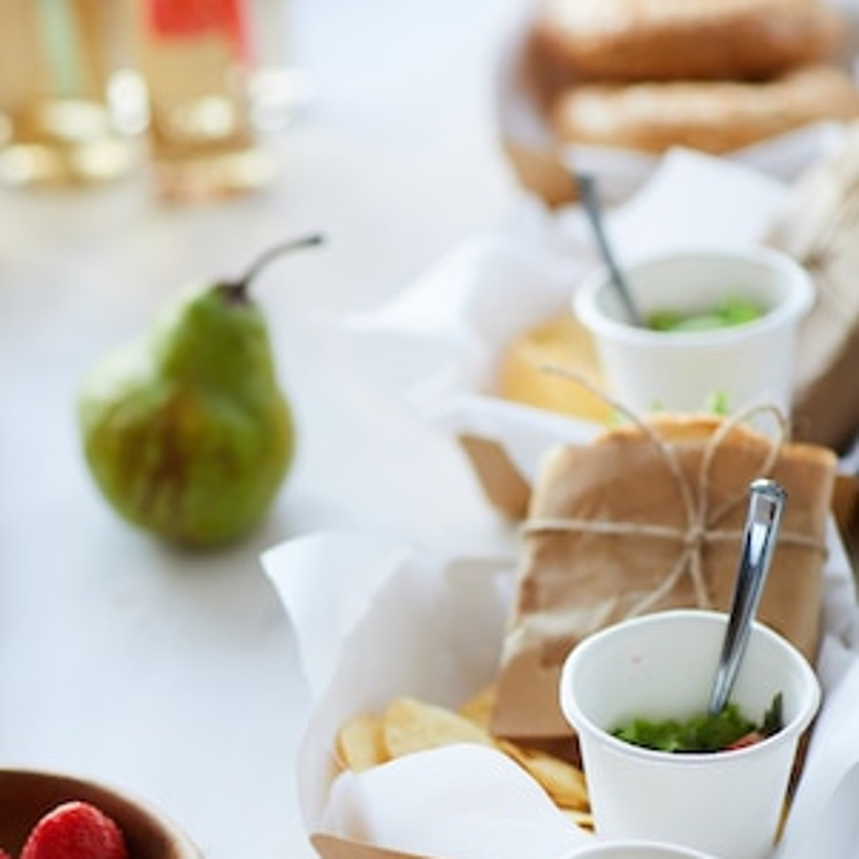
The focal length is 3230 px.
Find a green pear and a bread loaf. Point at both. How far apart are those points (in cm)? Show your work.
Green pear: pixel (192, 418), depth ≈ 118.6 cm
Bread loaf: pixel (683, 27), depth ≈ 138.6 cm
Gap across the image ≈ 27.9 cm
Depth gap = 138.6 - 118.6 = 20.0 cm
Total distance = √(gap across the image² + depth gap²) = √(27.9² + 20.0²) = 34.3 cm
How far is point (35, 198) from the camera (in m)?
1.530
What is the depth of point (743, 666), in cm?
98.5
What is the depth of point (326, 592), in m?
1.063
